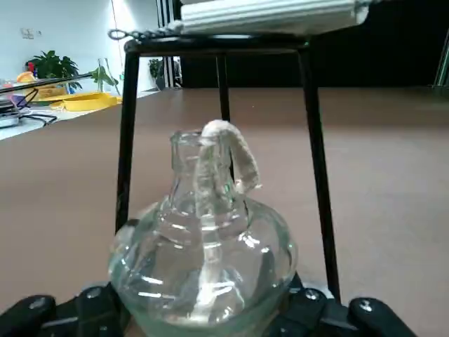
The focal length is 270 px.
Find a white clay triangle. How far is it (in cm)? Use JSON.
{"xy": [266, 14], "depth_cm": 8.8}
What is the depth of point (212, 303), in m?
0.09
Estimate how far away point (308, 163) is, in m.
0.34
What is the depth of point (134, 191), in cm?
27.3
